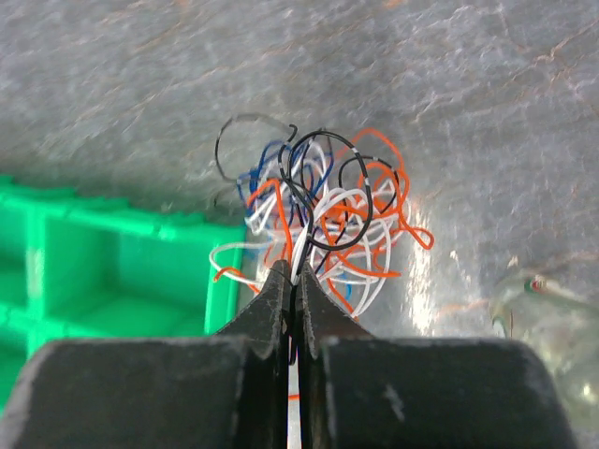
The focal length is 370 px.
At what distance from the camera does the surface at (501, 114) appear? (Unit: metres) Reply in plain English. The camera is separated from the surface at (501, 114) by 0.293 m.
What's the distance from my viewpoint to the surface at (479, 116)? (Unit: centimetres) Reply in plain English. The surface at (479, 116) lies at roughly 29.6 cm from the camera.
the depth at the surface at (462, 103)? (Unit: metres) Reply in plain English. In this image, the depth of the surface at (462, 103) is roughly 0.298 m.
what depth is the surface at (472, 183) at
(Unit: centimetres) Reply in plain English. The depth of the surface at (472, 183) is 30.6 cm.
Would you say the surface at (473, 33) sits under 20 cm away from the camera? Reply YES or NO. NO
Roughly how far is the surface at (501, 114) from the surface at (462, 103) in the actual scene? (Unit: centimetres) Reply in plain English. The surface at (501, 114) and the surface at (462, 103) sit about 3.1 cm from each other.
